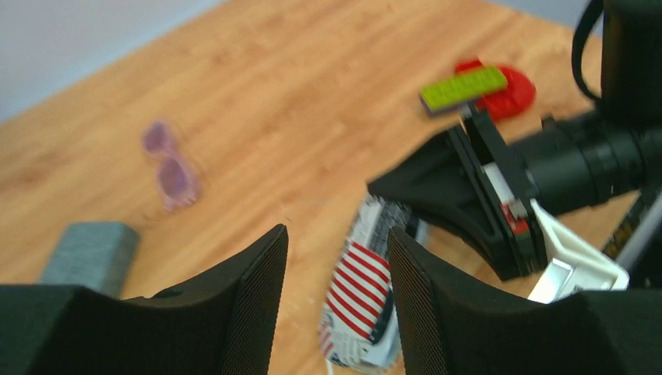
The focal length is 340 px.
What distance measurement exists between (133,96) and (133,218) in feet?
0.752

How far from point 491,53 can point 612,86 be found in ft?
1.129

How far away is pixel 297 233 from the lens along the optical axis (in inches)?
13.80

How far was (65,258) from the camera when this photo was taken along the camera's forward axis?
1.058ft

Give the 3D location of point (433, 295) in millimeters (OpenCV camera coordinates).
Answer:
(22, 24, 77)

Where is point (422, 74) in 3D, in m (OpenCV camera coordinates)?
(0.118, -0.160, 0.463)

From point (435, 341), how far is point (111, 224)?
0.368 m

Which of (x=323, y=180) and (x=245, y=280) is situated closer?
(x=245, y=280)

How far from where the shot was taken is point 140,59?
562 millimetres

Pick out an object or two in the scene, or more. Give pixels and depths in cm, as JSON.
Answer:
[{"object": "flag case", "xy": [363, 301], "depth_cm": 23.6}]

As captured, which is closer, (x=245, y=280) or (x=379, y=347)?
(x=245, y=280)

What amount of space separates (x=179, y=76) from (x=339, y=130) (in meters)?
0.290

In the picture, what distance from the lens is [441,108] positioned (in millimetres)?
399

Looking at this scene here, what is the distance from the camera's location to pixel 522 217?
175mm

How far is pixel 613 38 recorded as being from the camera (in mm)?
150

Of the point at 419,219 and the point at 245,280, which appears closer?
the point at 245,280

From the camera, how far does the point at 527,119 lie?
399mm

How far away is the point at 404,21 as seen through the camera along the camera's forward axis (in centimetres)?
53.6
